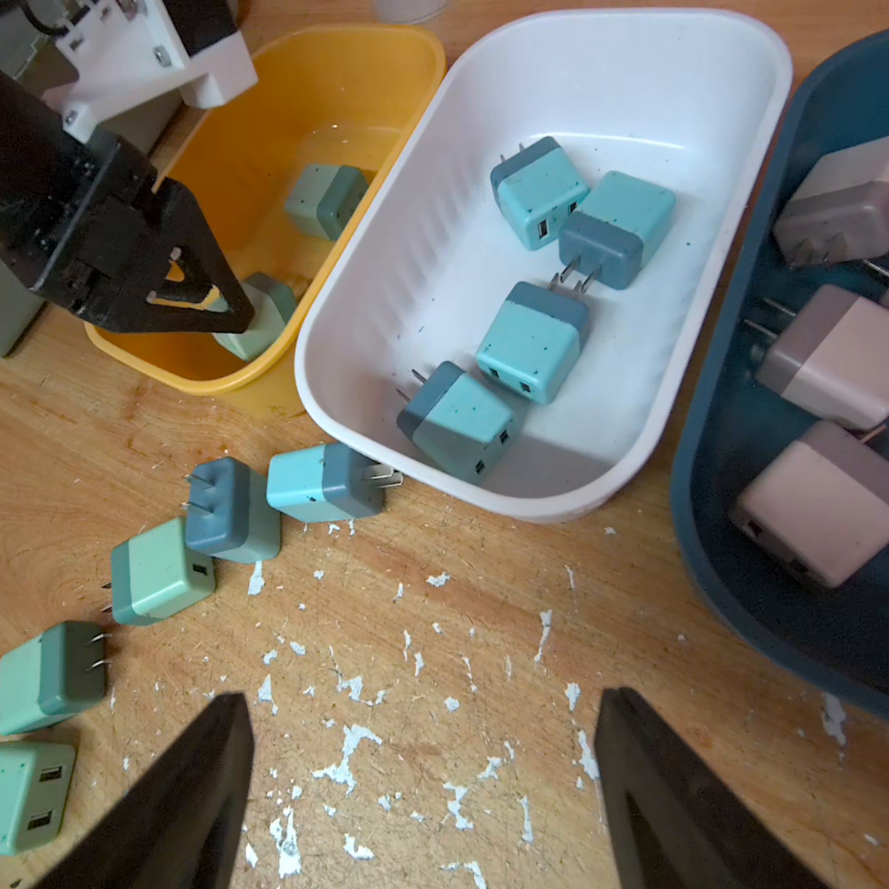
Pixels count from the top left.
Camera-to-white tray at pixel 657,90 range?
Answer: 10.6 inches
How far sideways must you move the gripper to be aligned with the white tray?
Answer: right 4.9 inches
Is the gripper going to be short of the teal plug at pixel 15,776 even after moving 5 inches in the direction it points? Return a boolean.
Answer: false
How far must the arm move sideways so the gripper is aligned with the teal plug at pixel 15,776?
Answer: left 7.7 inches
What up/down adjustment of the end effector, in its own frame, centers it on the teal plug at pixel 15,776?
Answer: down 6.1 inches
